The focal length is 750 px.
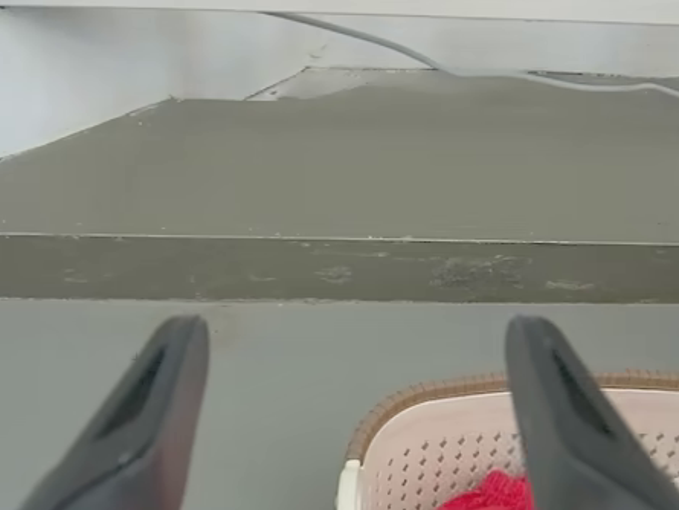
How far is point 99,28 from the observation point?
0.751 m

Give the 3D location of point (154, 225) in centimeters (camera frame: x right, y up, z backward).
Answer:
(-16.7, 2.7, -67.6)

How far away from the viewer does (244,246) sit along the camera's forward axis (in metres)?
0.673

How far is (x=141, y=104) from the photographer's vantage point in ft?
2.747

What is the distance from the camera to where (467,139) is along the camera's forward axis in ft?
2.668

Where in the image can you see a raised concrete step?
[394, 217]

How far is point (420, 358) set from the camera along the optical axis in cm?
66.5

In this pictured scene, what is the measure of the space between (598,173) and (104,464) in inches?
29.92

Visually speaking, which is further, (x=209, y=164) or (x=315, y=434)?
(x=209, y=164)

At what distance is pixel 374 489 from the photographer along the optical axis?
43.6cm

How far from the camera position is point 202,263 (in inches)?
26.88

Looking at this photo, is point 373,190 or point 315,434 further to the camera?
point 373,190

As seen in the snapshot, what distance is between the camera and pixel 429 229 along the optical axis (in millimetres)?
687

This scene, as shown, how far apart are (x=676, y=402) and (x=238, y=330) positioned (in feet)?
1.229

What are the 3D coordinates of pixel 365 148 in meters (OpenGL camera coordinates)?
(0.028, 0.112, -0.792)

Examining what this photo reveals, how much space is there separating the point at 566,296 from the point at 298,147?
31.2cm

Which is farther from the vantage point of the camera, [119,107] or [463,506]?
[119,107]

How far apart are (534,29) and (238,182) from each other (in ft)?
1.425
